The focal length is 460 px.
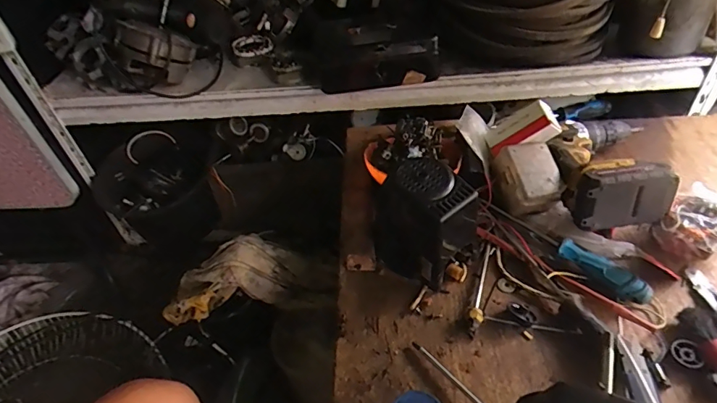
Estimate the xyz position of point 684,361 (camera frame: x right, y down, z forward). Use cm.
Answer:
(34.1, 16.7, 47.8)

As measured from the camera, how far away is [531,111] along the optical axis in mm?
643

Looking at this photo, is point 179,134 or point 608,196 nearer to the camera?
point 608,196

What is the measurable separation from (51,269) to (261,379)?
25.48 inches

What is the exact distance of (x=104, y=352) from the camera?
3.093 feet

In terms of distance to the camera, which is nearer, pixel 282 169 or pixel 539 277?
pixel 539 277

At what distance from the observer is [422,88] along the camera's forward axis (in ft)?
2.555

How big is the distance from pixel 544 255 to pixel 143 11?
2.326ft

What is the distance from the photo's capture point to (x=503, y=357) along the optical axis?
515 millimetres

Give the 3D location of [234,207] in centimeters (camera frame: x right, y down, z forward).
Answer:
(-27.1, 1.3, 99.7)

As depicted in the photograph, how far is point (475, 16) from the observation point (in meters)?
0.749

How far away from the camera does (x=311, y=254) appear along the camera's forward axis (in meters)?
0.906

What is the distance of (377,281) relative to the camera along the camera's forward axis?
1.991 ft

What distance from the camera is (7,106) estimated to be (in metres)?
0.575

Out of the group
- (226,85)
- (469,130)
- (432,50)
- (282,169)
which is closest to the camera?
(469,130)

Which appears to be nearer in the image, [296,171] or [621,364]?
[621,364]

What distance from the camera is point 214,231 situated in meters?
1.038

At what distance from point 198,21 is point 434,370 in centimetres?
70.2

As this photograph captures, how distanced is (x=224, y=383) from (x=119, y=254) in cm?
44.5

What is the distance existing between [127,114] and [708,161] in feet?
3.176

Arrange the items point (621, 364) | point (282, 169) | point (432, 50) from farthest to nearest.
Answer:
point (282, 169), point (432, 50), point (621, 364)

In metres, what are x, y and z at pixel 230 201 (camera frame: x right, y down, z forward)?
(-0.274, -0.001, 0.981)

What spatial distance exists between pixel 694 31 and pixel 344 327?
0.709 metres
